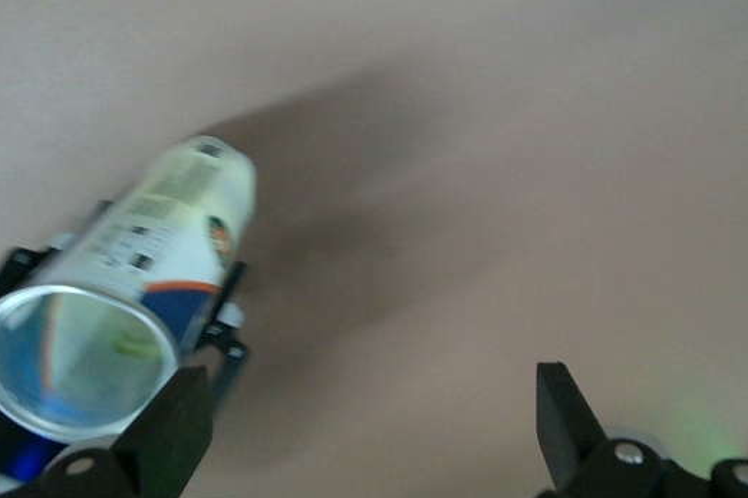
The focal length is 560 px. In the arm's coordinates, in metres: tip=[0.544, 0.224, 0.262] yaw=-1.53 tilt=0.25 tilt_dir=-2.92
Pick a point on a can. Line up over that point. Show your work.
Can: at (73, 349)
Spot straight below the gripper: (375, 130)
Offset right in the picture ≈ -0.140 m
Offset up in the picture ≈ -0.050 m
Picture right, in the arm's axes = (cos(yaw), sin(yaw)) = (cos(-1.53), sin(-1.53)) = (0.041, -0.999)
Picture up, in the arm's axes = (-sin(yaw), cos(yaw)) = (0.999, 0.041)
Move = offset right × picture right + offset up × picture up = -0.140 × (0.041, -0.999) + (-0.050) × (0.999, 0.041) = (-0.056, 0.138) m
Target = tip + move = (0.544, 0.224) + (-0.056, 0.138) = (0.488, 0.362) m
Distance to move = √((-0.056)² + 0.138²) = 0.149 m
Lined up before the move (within 0.02 m)? 0.149 ≥ 0.02, so no
